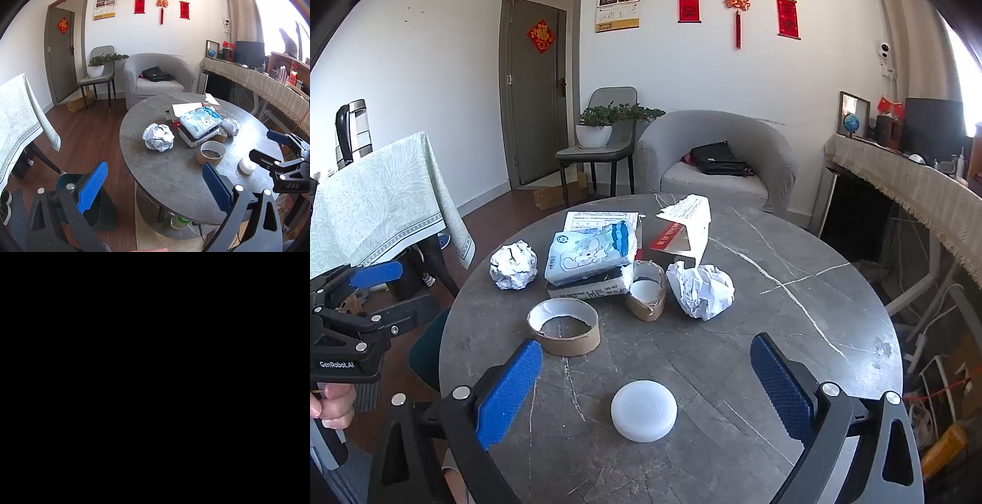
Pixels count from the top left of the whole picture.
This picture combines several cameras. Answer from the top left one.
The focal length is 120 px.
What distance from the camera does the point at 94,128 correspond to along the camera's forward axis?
1114mm

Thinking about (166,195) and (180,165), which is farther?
(180,165)

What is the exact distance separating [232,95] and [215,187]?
6.254 feet

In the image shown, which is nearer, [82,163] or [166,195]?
[166,195]

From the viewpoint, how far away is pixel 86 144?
927 mm

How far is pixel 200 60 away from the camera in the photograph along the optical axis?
1.48m

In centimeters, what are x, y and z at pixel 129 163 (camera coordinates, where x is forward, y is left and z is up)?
(18.7, 4.0, -5.7)

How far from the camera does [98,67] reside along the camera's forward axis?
1136 mm

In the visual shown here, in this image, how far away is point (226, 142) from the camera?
23.4 centimetres

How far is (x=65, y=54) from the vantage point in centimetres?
156.5

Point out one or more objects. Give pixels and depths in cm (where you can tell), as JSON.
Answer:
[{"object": "paper ball", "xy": [158, 137], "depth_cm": 19.3}, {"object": "green bottle", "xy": [179, 221], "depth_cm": 28.7}, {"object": "dark teal bin", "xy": [96, 203], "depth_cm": 52.7}, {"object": "tape ring", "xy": [211, 153]}]

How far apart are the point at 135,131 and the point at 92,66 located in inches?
50.46

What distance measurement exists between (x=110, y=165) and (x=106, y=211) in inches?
17.82

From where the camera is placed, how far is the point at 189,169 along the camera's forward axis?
0.18 meters

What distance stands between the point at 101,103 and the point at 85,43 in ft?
3.24

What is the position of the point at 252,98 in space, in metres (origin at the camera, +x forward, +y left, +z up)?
(1.091, -1.251, 0.384)

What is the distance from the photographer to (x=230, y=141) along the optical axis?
23.6cm

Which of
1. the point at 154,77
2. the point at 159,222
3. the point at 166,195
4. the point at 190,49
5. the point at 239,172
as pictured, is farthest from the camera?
the point at 190,49
